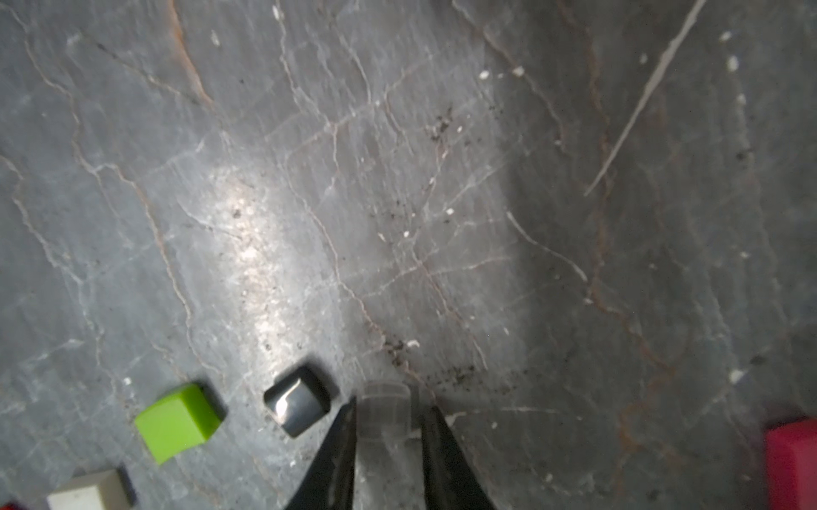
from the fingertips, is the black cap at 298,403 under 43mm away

yes

